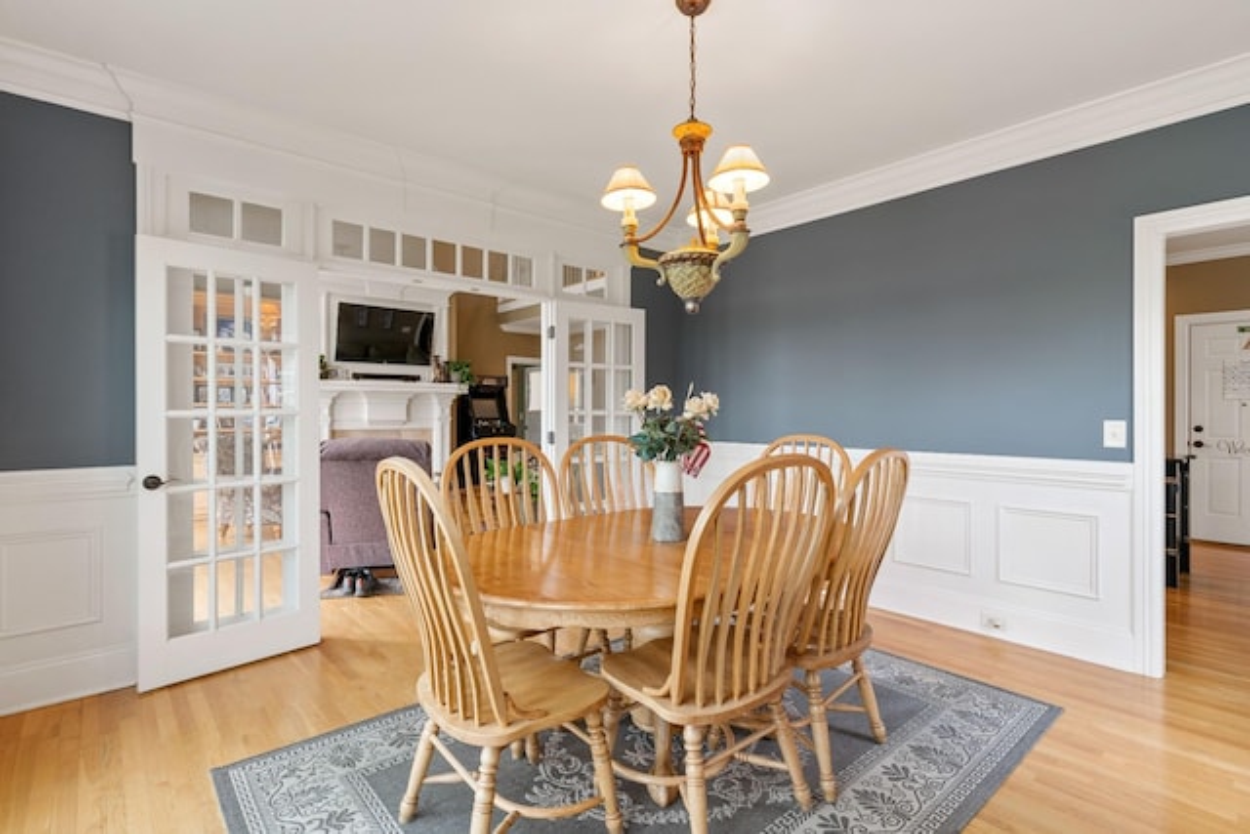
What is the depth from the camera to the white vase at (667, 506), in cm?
220.7
